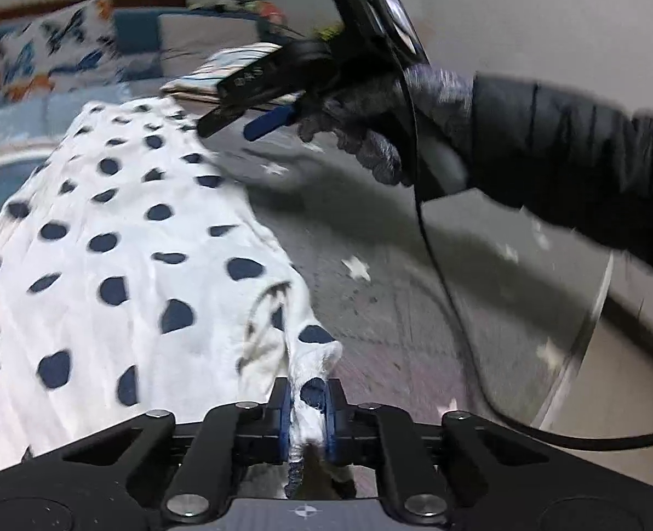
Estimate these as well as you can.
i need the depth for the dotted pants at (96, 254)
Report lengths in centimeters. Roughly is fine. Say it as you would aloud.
Twenty-two centimetres
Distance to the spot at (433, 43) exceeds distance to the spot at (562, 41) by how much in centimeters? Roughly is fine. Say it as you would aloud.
Forty-three centimetres
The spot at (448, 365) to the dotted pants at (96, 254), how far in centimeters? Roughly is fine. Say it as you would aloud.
Twenty-two centimetres
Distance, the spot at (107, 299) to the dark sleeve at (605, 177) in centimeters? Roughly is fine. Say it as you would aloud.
Thirty-two centimetres
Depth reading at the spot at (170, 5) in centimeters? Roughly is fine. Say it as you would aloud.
Two hundred twenty-four centimetres
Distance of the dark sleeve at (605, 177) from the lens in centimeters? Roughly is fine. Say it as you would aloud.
Twenty-three centimetres
